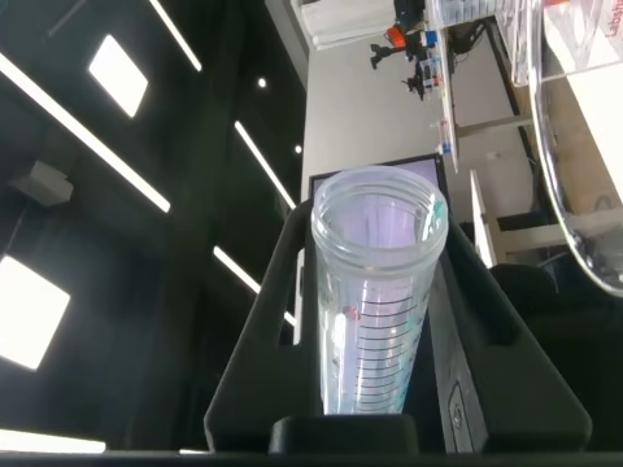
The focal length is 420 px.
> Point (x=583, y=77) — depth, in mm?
347 millimeters
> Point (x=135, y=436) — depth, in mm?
3787 millimeters
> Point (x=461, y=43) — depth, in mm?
2909 millimeters
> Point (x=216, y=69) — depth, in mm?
5315 millimeters
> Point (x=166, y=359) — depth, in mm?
4164 millimeters
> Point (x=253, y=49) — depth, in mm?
6110 millimeters
